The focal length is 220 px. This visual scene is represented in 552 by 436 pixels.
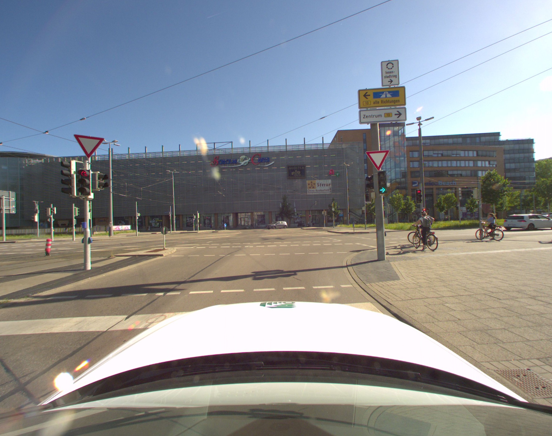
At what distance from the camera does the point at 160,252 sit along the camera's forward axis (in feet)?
33.3

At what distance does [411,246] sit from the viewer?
11.0 m

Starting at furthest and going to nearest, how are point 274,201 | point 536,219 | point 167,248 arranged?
point 274,201 > point 536,219 > point 167,248

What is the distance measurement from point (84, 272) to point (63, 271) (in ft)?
2.69

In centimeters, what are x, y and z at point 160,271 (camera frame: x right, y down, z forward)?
(-358, 165, 670)

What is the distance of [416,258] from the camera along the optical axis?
25.4ft

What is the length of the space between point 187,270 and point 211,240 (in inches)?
441

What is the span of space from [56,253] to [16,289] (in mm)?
8975

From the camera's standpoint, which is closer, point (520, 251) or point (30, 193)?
point (520, 251)

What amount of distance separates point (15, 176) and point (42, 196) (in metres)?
8.27

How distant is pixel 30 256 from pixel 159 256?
288 inches

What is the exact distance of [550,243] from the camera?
9646 millimetres

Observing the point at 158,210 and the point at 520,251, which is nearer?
the point at 520,251

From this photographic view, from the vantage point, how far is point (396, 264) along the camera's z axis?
6.84 metres

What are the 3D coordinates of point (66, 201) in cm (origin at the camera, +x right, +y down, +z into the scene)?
(-6363, -498, 6532)

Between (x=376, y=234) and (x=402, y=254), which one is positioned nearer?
(x=402, y=254)

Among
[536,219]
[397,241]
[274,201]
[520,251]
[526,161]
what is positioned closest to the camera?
[520,251]

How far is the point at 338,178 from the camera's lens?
61998mm

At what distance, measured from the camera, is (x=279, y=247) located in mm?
12594

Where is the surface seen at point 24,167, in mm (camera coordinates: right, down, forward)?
(-78061, -15401, 67001)

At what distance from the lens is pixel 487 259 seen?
699cm

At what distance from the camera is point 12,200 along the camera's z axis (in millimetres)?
22386

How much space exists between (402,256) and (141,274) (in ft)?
29.4
